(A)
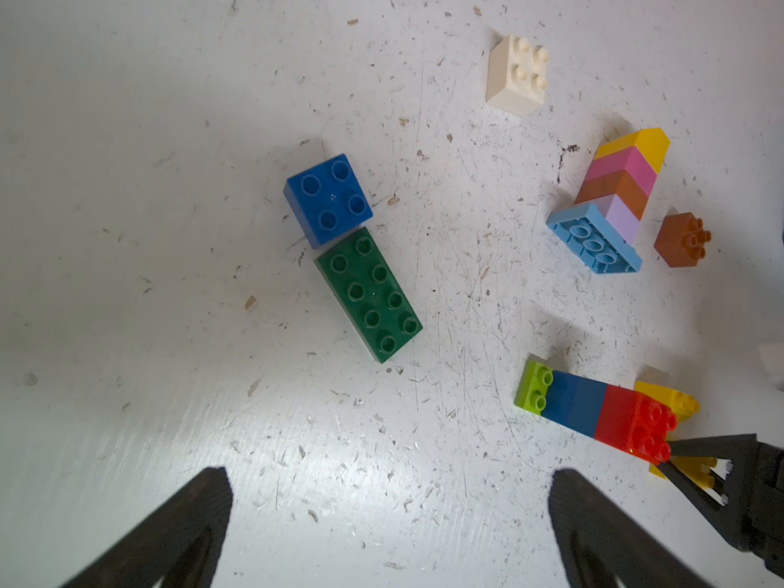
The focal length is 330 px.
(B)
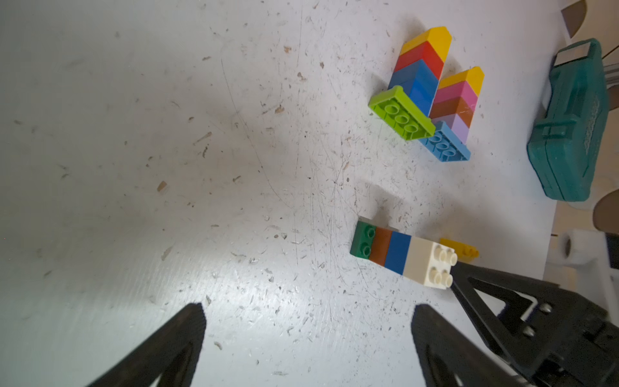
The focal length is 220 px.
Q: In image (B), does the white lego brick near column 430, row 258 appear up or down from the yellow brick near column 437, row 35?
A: down
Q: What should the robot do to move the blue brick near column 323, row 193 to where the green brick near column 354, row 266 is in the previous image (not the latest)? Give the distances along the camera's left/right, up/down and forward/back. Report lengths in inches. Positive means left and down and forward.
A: (-0.5, 1.2, 0.6)
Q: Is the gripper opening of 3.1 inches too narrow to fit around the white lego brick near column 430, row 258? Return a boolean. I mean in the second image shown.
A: false
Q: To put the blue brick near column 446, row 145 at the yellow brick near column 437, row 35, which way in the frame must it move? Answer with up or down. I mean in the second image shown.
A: up
